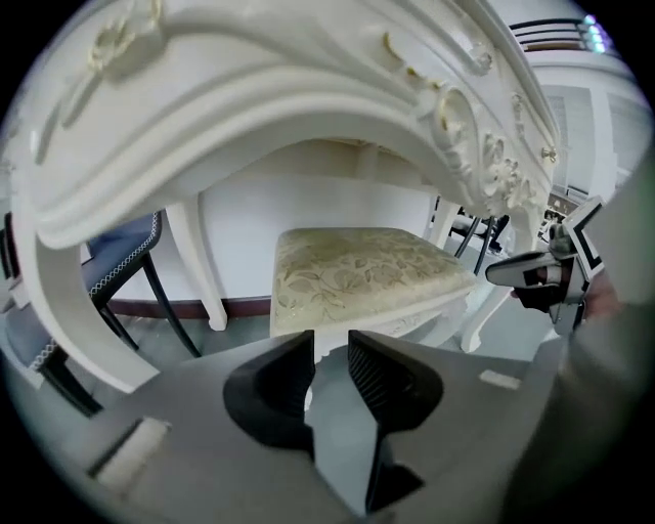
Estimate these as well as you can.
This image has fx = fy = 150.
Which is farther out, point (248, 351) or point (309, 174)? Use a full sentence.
Of point (248, 351) and point (309, 174), the camera is farther from point (309, 174).

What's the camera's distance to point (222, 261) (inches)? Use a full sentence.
The distance between the lens and point (222, 261) is 17.9 inches.

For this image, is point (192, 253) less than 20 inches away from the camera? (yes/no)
Yes.

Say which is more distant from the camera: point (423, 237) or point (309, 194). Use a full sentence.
In terms of distance to the camera, between point (423, 237) and point (309, 194) the larger belongs to point (423, 237).

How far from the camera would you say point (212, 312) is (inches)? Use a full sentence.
The image puts point (212, 312) at a depth of 17.1 inches.

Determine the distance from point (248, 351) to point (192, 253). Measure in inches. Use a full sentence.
The direct distance between point (248, 351) and point (192, 253) works out to 16.5 inches.

